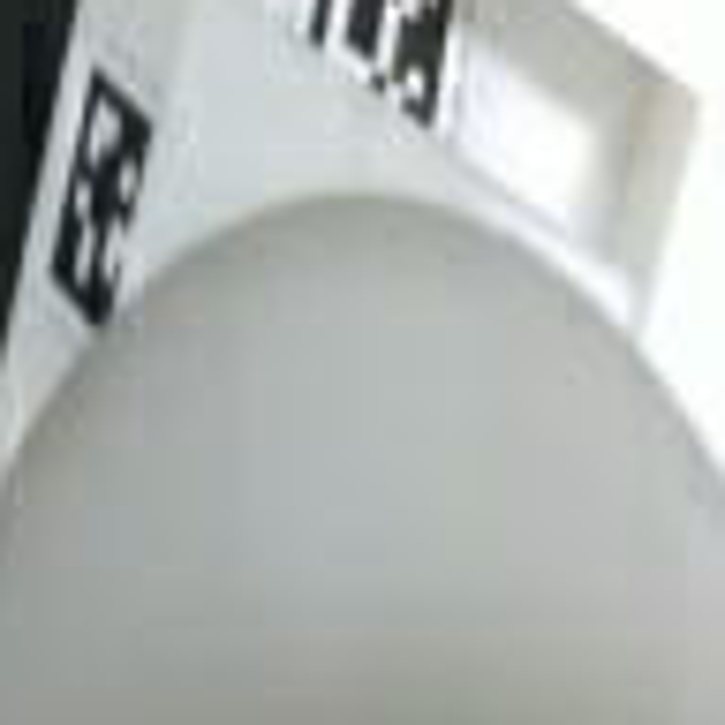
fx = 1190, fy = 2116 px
Using depth, how far is the point at (18, 351) from the point at (101, 668)?
=> Somewhere around 127 mm.
Using depth, how far is the point at (577, 207) from the point at (517, 41)?
=> Somewhere around 18 mm.
Using depth, how far is the point at (555, 94) from the point at (464, 570)?
=> Somewhere around 122 mm.
Depth reading at the point at (577, 207)?
=> Roughly 189 mm from the viewpoint.
If I'm looking through this camera, how far away is the point at (517, 41)?
=> Roughly 184 mm.
Give me the range from the camera to the point at (101, 668).
=> It's 67 mm away.
For this image, determine the depth of the point at (555, 94).
=> Its depth is about 186 mm.
camera to the point at (464, 570) distance pls
=> I'd estimate 70 mm.
